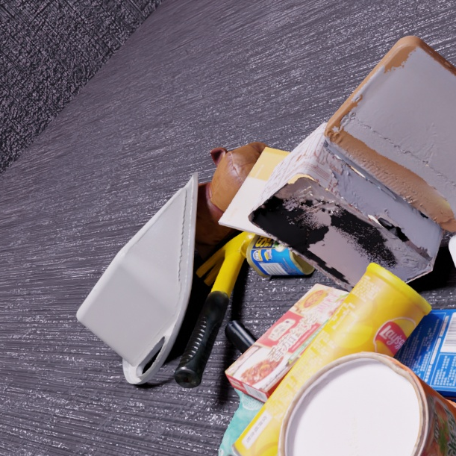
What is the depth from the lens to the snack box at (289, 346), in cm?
73.9
